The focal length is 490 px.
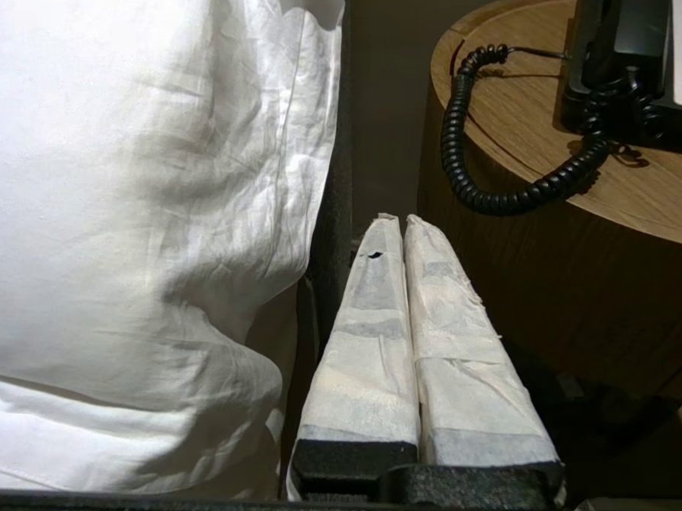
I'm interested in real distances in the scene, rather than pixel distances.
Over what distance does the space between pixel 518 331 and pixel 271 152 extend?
24.9 cm

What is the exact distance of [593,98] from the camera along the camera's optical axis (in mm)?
329

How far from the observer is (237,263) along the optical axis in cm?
28.8

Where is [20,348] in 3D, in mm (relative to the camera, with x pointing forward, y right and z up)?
(230, -146, -43)

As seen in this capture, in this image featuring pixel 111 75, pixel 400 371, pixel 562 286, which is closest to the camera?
pixel 400 371

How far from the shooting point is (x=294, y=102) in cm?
34.7

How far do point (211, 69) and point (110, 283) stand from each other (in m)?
0.149

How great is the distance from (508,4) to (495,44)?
89 millimetres

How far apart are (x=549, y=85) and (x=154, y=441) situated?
1.282 ft

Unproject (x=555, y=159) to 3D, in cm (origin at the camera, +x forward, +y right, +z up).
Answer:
(34.3, 15.3, 6.8)

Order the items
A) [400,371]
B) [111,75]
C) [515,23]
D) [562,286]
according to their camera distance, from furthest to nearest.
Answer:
[515,23], [562,286], [111,75], [400,371]

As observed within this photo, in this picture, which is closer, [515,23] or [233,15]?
[233,15]

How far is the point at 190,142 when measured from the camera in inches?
11.19

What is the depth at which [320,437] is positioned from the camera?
0.075 meters

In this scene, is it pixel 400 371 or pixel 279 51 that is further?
pixel 279 51

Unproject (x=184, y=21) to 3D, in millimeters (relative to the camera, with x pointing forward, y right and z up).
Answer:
(300, -94, 141)

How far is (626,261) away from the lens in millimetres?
306

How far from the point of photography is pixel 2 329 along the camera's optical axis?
22.8 cm

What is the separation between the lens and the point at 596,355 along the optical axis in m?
0.376

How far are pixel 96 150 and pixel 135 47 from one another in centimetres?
7.8

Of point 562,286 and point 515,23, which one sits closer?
point 562,286

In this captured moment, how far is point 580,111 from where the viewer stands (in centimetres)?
34.5

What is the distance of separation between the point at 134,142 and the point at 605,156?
28.8cm
